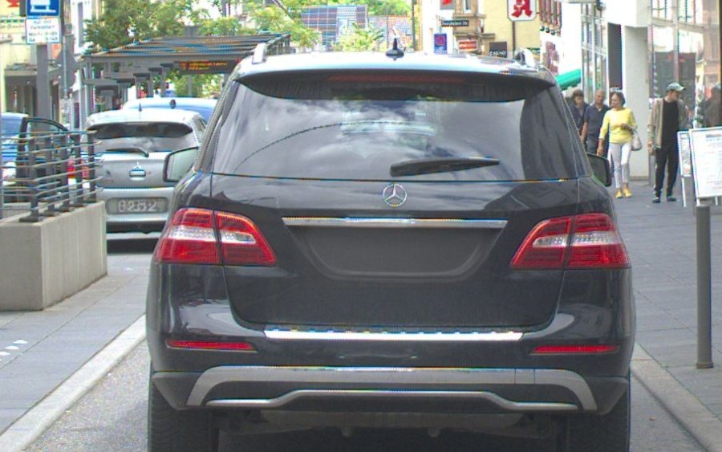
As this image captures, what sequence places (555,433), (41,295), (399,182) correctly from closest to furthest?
(399,182) < (555,433) < (41,295)

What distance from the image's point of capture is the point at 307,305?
33.4 ft

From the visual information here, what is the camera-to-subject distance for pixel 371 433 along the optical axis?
1038 cm

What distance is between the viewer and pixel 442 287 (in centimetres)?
1010

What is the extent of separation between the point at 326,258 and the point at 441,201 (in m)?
0.48

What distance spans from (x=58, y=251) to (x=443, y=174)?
1011cm

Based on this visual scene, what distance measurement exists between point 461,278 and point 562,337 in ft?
1.43

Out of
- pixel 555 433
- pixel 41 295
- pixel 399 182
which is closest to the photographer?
pixel 399 182

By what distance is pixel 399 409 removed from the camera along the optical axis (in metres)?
10.0

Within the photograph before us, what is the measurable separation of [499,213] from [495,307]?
0.34m

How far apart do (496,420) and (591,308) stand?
0.54m

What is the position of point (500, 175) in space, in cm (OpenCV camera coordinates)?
(51, -19, 1011)

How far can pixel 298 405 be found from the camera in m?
10.1

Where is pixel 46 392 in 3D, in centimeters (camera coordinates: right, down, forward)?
(-164, 86, 1443)

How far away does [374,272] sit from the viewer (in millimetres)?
10135

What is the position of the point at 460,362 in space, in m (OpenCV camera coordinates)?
(0.36, 0.49, 10.03)

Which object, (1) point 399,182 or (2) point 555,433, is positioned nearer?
(1) point 399,182

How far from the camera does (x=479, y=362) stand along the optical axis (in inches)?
396

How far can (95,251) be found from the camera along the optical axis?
21754mm

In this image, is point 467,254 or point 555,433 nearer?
point 467,254

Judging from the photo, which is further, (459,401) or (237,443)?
(237,443)

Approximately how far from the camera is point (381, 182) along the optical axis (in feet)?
33.0

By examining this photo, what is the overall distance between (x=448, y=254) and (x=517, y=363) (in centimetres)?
48
